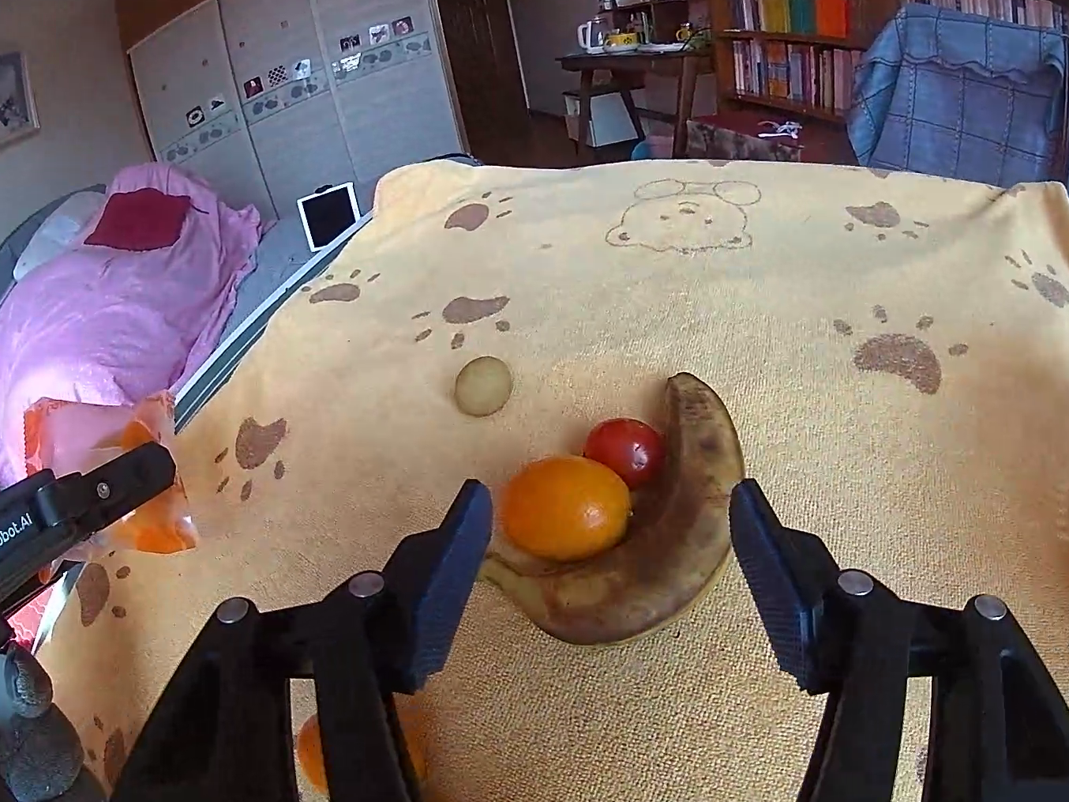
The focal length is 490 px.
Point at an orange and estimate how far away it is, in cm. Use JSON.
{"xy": [565, 506], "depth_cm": 15.1}
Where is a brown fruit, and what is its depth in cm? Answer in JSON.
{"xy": [613, 596], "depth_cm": 13.4}
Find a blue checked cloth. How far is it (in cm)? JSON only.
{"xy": [956, 93], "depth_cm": 73.0}
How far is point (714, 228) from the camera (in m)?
0.323
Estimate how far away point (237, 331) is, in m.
0.369
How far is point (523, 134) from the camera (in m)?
3.956
